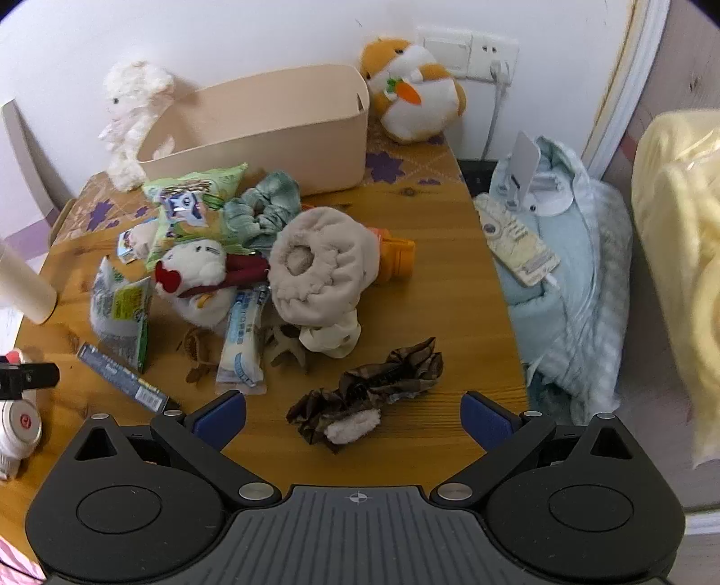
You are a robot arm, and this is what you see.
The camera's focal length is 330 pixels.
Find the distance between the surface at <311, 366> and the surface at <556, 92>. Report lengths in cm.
49.2 cm.
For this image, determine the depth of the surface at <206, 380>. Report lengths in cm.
30.6 cm.
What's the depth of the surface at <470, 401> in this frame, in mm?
113 mm.
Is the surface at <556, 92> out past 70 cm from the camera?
Nope.
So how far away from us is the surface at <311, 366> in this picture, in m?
0.312 m.
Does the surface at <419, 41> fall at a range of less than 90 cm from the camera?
Yep.
